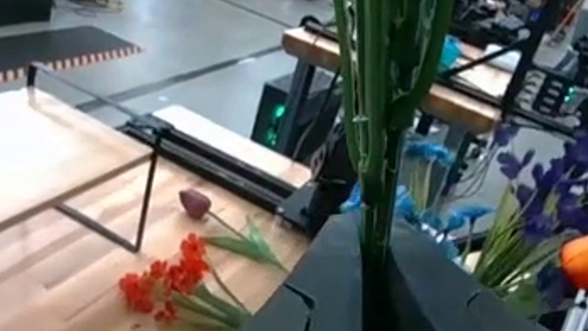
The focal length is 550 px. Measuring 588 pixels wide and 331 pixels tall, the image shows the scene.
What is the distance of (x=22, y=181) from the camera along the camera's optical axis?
0.53m

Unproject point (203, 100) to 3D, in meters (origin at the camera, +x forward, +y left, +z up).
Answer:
(3.231, 0.524, 0.382)

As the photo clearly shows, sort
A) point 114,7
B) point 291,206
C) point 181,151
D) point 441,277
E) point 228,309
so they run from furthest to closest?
point 114,7 → point 181,151 → point 291,206 → point 228,309 → point 441,277

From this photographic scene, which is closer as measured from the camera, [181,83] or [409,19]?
[409,19]

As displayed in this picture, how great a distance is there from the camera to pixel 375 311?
92mm

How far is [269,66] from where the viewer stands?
4.06m

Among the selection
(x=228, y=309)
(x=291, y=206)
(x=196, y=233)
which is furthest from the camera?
(x=291, y=206)

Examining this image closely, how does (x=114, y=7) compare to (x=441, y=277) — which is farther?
(x=114, y=7)

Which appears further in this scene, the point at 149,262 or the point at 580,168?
the point at 149,262

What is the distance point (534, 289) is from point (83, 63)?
3255 mm

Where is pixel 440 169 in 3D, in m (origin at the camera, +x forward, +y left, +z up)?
(0.482, -0.131, -0.004)

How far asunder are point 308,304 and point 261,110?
2376 mm

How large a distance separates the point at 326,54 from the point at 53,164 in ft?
4.45

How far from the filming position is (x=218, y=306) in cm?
63.3

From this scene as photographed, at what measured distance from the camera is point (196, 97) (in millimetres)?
3248

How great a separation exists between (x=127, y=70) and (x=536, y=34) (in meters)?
2.39

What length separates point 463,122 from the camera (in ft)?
5.53

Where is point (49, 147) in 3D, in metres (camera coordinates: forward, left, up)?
(0.587, 0.256, 0.019)

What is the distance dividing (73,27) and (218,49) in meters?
0.99

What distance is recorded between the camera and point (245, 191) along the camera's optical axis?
0.88 m

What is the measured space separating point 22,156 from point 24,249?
5.97 inches

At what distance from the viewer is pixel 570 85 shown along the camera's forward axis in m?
2.39

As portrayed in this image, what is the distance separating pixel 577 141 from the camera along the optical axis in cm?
43.6
